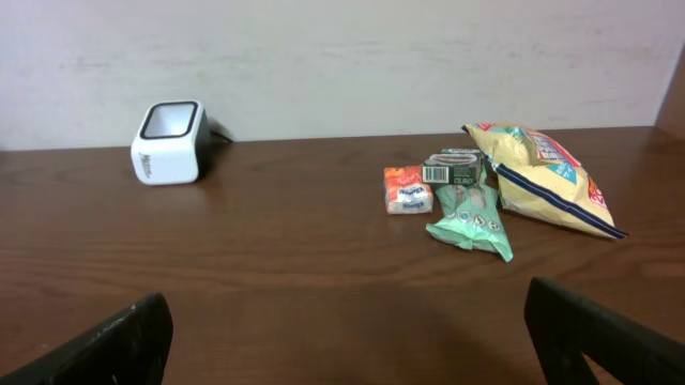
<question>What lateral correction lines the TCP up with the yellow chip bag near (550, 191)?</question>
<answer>Right: 21.1 centimeters</answer>
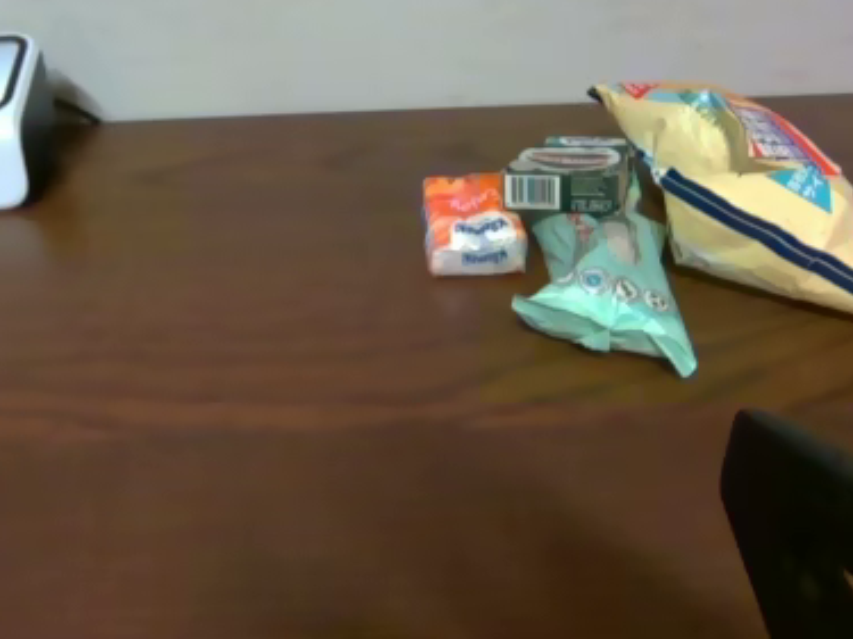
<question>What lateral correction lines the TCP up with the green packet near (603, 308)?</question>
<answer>Right: 12.5 centimeters</answer>
